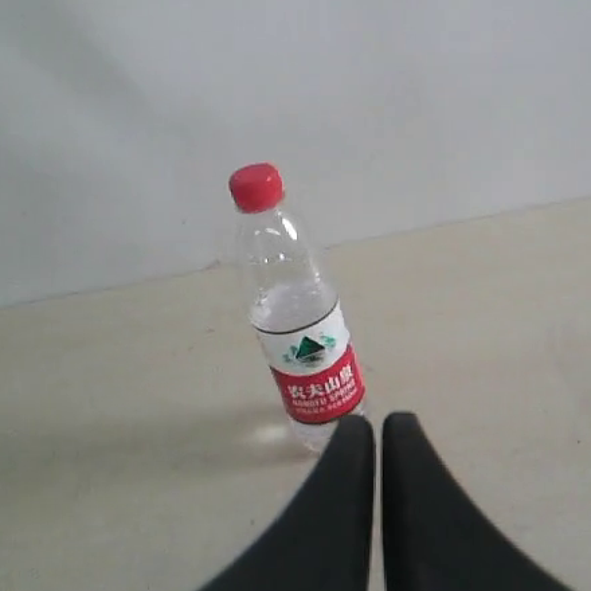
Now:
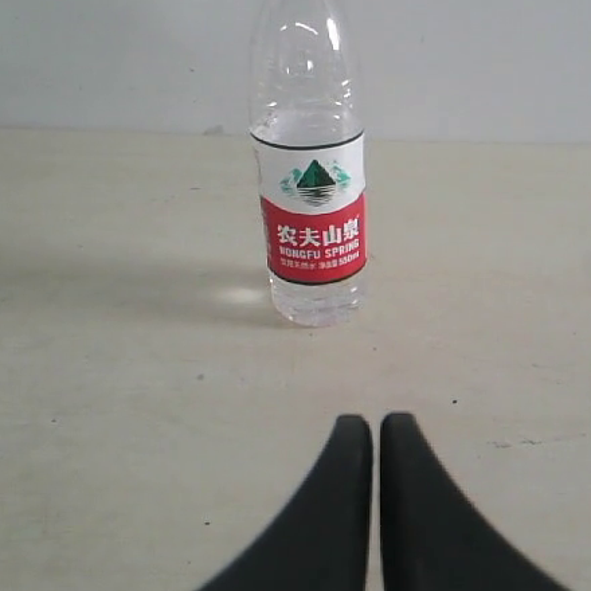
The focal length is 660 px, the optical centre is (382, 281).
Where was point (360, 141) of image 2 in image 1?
[337, 309]
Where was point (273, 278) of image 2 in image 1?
[293, 421]
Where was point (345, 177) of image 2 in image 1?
[332, 340]
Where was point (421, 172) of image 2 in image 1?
[396, 270]
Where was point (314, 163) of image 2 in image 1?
[305, 338]
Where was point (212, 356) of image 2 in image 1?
[259, 498]
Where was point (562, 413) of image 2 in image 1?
[545, 490]
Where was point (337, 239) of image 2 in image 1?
[337, 385]
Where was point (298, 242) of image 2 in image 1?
[307, 395]
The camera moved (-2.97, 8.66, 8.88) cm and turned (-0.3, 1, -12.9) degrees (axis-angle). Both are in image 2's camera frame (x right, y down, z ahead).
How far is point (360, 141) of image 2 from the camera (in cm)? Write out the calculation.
Match in image 1: (337, 309)
Lens distortion: small
With the camera's turn undone = (337, 309) rotated by (0.3, -1, 12.9) degrees = (321, 294)
Parallax in y = 294 - 141 = 153 px
Pixels from centre = 294 - 281 = 13 px
Depth = (focal length · move down - pixels from centre · move ahead) / parallax = (660 · 8.66 - 13 · 8.88) / 153 = (5715.6 - 115.44) / 153 = 5600.16 / 153 = 36.6 cm
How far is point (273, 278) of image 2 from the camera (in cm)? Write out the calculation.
Match in image 1: (293, 421)
Lens distortion: small
With the camera's turn undone = (293, 421) rotated by (0.3, -1, 12.9) degrees = (253, 393)
Parallax in y = 393 - 278 = 115 px
Pixels from centre = 393 - 281 = 112 px
Depth = (focal length · move down - pixels from centre · move ahead) / parallax = (660 · 8.66 - 112 · 8.88) / 115 = (5715.6 - 994.56) / 115 = 4721.04 / 115 = 41.1 cm
